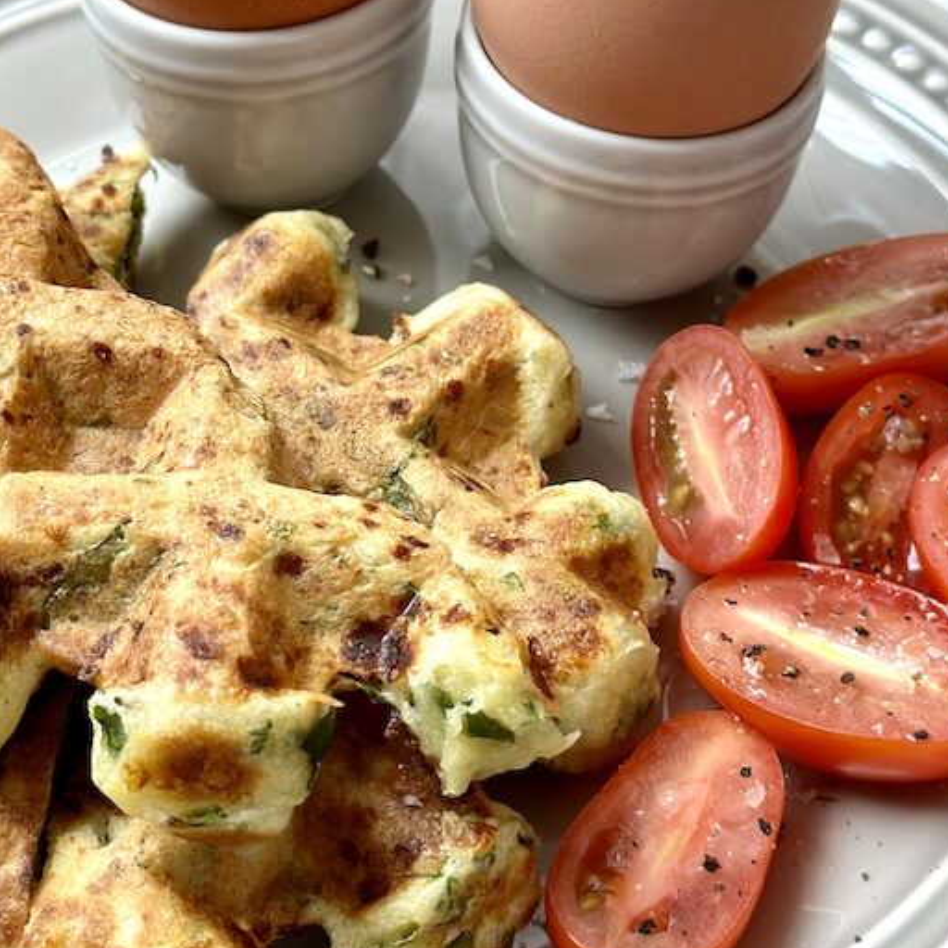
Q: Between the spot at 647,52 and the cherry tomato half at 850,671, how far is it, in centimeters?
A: Just about 7.6 cm.
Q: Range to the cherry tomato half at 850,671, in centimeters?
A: Roughly 30.5 cm from the viewpoint.
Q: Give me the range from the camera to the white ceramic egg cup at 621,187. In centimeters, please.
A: 33.5 cm from the camera.
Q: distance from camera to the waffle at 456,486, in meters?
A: Maybe 0.310 m.
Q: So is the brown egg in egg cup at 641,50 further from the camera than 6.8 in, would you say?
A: yes
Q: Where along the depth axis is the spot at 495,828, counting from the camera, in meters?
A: 0.288 m, roughly.
